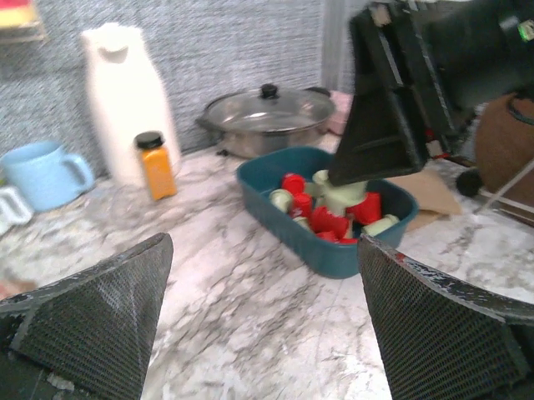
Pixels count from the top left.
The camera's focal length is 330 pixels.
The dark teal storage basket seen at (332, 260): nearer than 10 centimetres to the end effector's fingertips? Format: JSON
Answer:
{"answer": false}
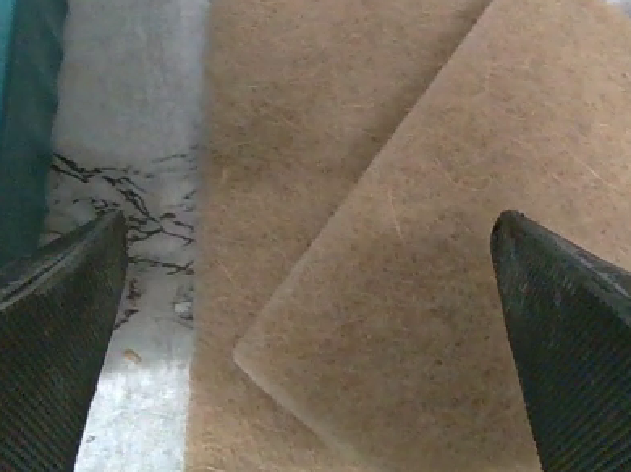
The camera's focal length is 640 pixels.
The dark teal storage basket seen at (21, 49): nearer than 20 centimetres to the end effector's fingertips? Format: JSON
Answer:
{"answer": true}
